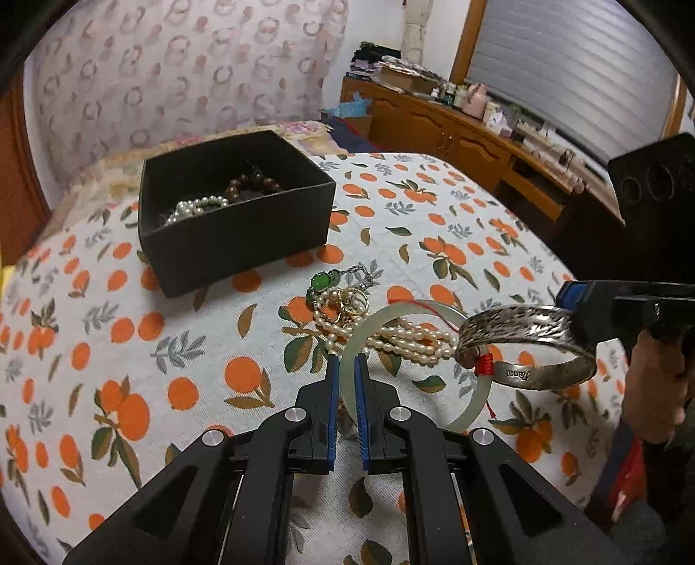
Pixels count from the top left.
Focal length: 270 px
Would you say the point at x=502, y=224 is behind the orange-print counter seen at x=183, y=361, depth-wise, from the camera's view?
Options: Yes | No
Yes
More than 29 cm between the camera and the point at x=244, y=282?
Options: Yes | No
No
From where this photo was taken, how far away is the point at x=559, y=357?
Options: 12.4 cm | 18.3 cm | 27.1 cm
18.3 cm
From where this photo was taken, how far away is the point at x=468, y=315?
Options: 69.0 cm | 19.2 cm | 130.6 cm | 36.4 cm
19.2 cm
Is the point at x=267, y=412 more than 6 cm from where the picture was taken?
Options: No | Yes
Yes
